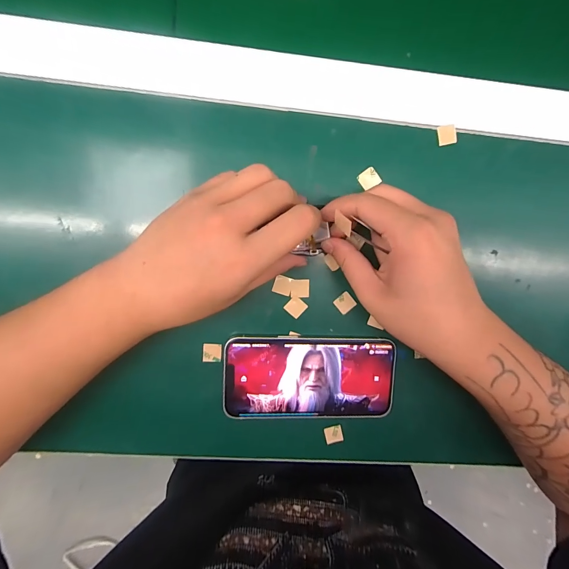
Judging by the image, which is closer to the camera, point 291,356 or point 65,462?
point 291,356

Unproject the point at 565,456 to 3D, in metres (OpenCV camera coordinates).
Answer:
(0.197, 0.121, 0.221)

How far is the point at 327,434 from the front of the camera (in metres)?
0.291

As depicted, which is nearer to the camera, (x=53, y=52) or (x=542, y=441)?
(x=542, y=441)

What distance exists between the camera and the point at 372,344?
0.274 meters

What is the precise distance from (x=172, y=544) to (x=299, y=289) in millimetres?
203

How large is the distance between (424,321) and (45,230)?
288 millimetres

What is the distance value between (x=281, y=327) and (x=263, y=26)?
1.066m

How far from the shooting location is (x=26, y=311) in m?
0.215

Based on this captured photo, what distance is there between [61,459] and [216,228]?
1.371 metres

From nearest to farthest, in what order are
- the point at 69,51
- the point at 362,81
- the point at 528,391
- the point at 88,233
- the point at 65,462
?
1. the point at 528,391
2. the point at 88,233
3. the point at 362,81
4. the point at 69,51
5. the point at 65,462

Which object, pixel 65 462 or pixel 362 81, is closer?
pixel 362 81

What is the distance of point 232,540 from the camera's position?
231mm

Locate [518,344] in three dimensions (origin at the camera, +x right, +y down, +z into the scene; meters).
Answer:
(0.163, 0.042, 0.219)

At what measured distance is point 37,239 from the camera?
25.5 cm

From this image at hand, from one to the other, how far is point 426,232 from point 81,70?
1.192m

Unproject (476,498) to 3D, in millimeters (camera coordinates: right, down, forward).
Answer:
(712, 792, 1178)

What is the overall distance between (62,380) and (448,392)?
0.991 ft

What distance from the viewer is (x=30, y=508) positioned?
108.4 cm

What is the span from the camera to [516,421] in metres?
0.224

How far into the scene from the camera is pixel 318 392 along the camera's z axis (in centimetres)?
27.6

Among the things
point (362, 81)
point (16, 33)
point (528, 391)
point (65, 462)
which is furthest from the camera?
point (65, 462)

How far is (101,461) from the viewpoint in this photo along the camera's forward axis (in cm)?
120.1
